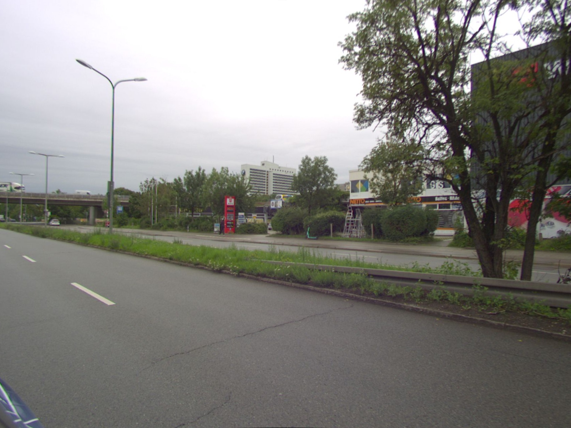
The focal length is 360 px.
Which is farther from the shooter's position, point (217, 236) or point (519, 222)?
point (217, 236)

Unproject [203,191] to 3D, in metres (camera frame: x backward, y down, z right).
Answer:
(-44.26, -2.69, -10.21)

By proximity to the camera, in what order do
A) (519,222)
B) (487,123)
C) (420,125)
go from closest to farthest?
(487,123), (420,125), (519,222)

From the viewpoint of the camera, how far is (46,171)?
127ft

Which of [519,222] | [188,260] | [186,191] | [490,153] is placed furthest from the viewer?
[186,191]

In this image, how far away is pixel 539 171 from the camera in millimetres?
5185

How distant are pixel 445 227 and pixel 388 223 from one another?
1560cm

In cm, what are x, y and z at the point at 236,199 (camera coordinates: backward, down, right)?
(-4356, -173, -607)

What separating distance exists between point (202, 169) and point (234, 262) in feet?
138

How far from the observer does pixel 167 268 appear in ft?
34.8

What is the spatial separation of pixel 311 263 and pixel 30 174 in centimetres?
6371

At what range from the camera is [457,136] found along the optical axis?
593cm

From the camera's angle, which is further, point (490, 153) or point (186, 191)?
point (186, 191)

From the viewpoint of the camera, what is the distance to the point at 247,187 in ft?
145

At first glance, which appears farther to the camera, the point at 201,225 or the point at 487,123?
the point at 201,225

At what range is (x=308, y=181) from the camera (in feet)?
106

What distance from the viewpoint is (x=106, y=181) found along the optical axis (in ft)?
70.4

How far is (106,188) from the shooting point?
21.4 meters

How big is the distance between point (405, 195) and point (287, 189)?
11.6 metres

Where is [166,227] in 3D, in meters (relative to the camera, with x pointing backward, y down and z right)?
(-54.51, 1.93, -18.20)

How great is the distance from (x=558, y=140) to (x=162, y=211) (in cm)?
5722

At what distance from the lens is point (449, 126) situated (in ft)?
20.8

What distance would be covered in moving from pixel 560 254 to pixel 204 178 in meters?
41.1
